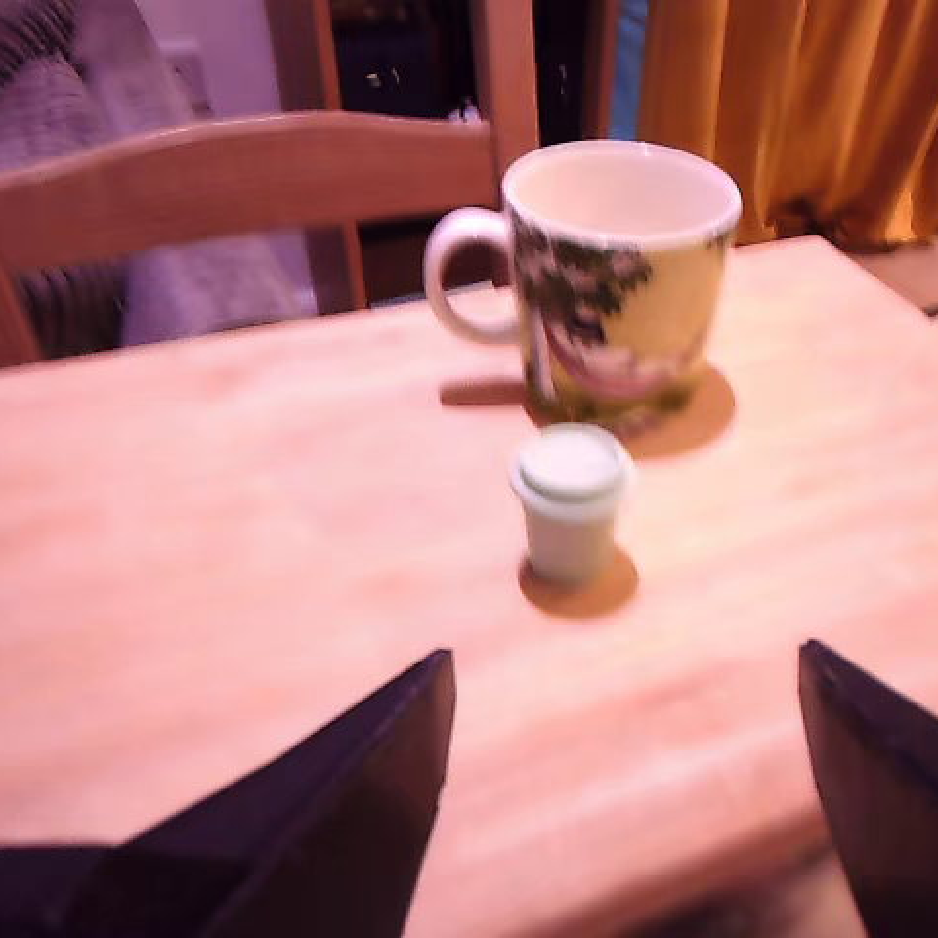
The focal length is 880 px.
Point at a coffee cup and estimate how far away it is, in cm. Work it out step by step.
Position in the image: (614, 274)
Opposite edges: (428, 243), (716, 306)
Size in the image = √((716 - 428)² + (306 - 243)²) = 295 px
Real size ≈ 10.3 cm
Distance from the camera = focal length × real size / size in the image = 880 × 10.3 / 295 = 30.7 cm
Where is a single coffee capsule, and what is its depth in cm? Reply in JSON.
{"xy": [571, 499], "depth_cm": 24.5}
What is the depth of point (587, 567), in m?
0.268
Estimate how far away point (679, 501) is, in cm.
30.6
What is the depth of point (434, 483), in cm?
30.6
